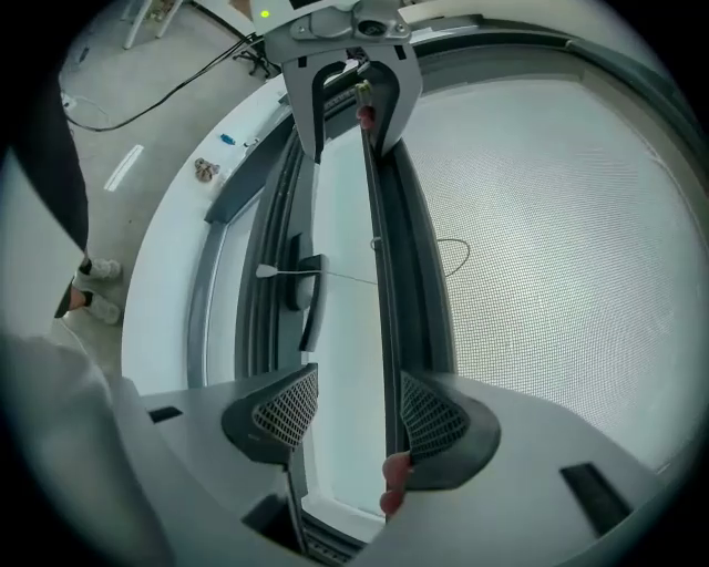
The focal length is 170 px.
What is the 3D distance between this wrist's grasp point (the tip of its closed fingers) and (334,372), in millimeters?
124

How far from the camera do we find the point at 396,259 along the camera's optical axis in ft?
0.395

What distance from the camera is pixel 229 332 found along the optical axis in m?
0.483

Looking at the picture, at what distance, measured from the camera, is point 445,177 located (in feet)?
0.619

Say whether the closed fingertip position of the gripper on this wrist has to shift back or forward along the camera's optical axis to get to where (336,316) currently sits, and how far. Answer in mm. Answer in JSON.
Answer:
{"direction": "forward", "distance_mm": 120}

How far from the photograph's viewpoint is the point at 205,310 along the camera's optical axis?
23.06 inches

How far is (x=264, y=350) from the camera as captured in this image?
0.189 meters

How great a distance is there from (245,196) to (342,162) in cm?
50.8

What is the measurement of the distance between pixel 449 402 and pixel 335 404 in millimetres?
195

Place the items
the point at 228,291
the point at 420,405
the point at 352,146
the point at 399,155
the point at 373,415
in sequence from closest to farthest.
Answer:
the point at 420,405 < the point at 399,155 < the point at 373,415 < the point at 352,146 < the point at 228,291

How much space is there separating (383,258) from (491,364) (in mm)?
144

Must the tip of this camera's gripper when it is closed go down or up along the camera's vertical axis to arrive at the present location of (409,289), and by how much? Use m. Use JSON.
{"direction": "up", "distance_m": 0.049}

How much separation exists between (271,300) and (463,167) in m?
0.317

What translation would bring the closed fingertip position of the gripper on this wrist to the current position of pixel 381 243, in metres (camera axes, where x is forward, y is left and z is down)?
(0.016, -0.025, -0.084)

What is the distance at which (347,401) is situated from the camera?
0.189 metres

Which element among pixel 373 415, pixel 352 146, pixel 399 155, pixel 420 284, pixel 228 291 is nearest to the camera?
pixel 420 284

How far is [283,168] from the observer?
10.71 inches

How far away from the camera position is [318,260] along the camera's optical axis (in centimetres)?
21.8

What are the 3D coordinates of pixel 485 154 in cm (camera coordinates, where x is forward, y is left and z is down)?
(16.3, -17.8, -18.1)

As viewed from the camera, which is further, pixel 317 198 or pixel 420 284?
pixel 317 198

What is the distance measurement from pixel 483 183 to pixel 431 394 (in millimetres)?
237

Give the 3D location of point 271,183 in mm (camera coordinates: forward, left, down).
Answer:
(275, 168, -197)

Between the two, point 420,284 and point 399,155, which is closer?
point 420,284

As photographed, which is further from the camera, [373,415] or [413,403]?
[373,415]

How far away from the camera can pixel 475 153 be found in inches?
6.73

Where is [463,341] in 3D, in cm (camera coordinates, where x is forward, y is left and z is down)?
(14.4, -10.4, 5.7)

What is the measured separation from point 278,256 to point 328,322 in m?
0.120
